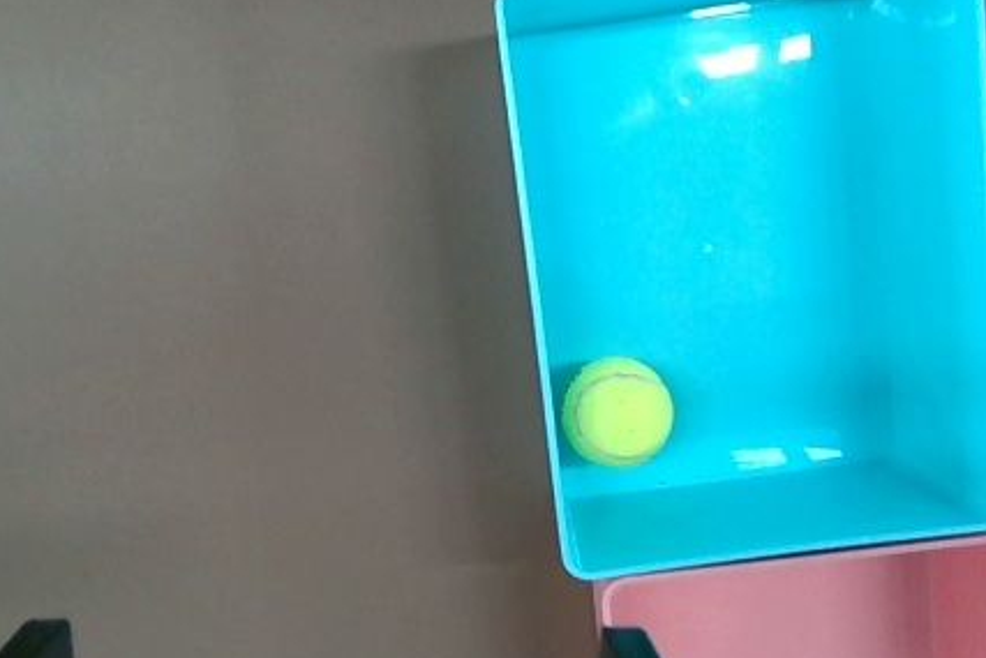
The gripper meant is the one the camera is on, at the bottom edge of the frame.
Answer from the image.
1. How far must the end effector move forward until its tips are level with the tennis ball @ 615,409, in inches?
13.6 inches ahead.
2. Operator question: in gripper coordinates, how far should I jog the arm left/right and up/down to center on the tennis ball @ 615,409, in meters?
It's 0.136 meters right and 0.031 meters down.
